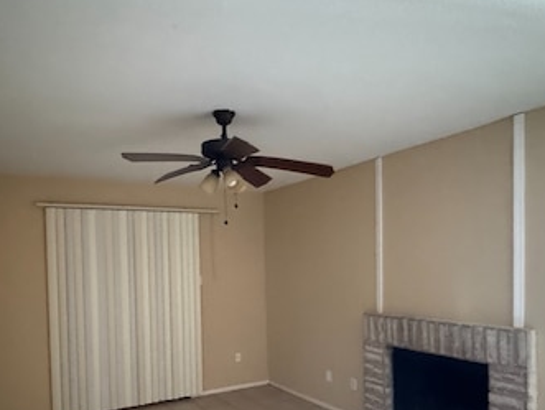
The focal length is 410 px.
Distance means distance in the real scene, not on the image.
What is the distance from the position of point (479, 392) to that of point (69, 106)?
3376 millimetres

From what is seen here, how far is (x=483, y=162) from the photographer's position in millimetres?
3200

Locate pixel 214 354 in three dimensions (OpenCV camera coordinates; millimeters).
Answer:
(-725, 1841, 4700)

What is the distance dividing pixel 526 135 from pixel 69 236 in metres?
3.87

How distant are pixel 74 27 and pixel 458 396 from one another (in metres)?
3.41

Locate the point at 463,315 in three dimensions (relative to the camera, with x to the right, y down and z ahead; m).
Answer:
(1.39, 0.86, 3.15)

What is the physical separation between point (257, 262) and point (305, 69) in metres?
3.37

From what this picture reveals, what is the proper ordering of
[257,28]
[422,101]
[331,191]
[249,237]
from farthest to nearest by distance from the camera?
[249,237] > [331,191] > [422,101] > [257,28]

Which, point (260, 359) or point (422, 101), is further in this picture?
point (260, 359)

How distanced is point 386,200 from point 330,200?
70cm

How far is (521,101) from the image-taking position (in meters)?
2.81

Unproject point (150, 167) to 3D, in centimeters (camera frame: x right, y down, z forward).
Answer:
(-114, -31, 375)

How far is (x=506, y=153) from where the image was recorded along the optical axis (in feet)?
10.1

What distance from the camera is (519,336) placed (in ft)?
9.04

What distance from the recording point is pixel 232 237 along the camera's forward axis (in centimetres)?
506

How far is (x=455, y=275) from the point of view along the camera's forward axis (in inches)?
128

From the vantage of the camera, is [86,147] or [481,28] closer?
[481,28]

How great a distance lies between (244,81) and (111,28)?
728 millimetres

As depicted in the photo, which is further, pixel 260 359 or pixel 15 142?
pixel 260 359

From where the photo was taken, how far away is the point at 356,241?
4.06 m

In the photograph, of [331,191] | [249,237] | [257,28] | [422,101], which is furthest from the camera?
[249,237]

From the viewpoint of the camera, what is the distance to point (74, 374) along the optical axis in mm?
3766

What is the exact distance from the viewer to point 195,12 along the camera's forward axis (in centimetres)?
164
